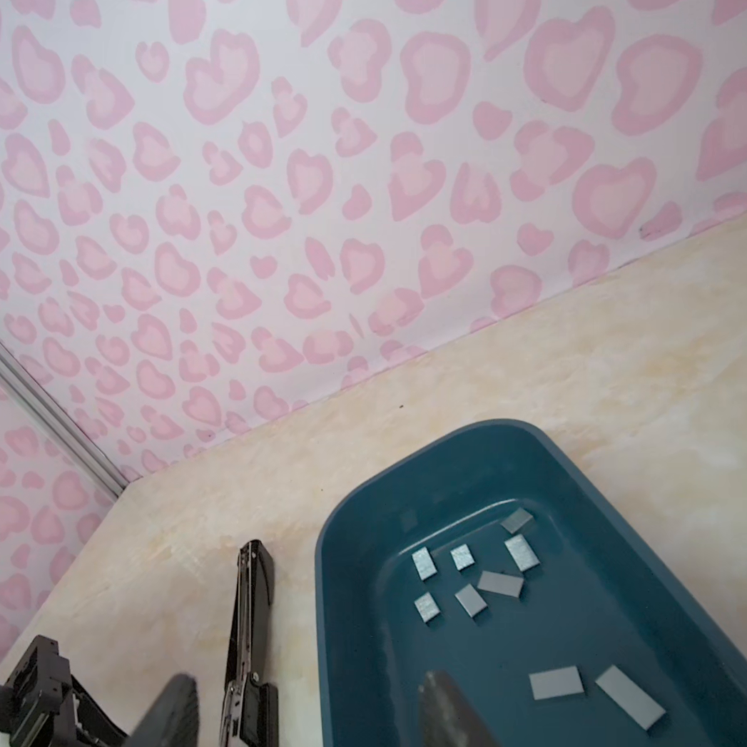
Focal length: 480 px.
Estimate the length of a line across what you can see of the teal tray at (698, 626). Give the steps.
Physical size ≈ 17.9 cm
Opposite edges: (317, 635), (725, 635)
Apparent size = 725 - 317 = 408 px
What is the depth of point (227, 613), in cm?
45.2
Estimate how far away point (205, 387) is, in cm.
78.3
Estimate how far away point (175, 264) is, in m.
0.673
